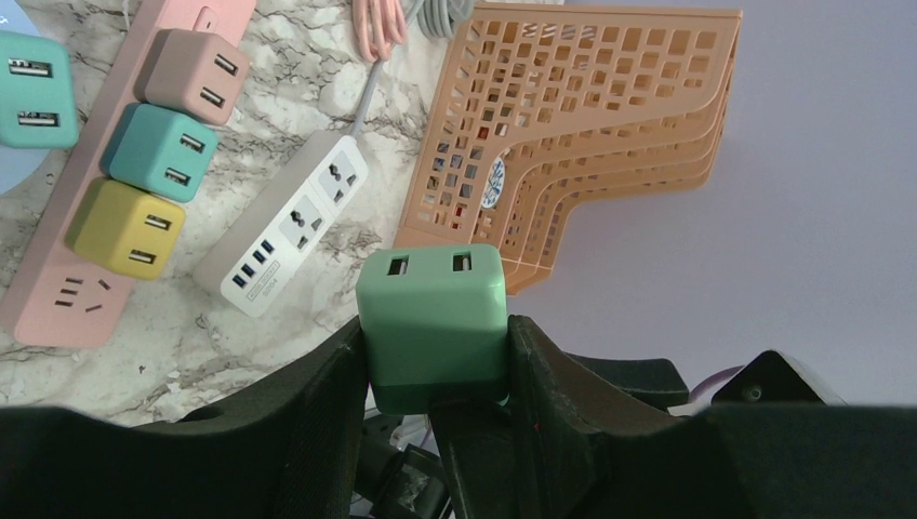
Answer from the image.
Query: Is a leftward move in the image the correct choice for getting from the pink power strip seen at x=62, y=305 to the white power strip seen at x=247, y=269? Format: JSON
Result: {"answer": "no"}
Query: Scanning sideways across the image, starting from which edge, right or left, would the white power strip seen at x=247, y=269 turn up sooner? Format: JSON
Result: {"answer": "left"}
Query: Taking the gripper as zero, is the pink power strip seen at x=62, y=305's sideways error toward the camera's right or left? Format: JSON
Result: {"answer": "left"}
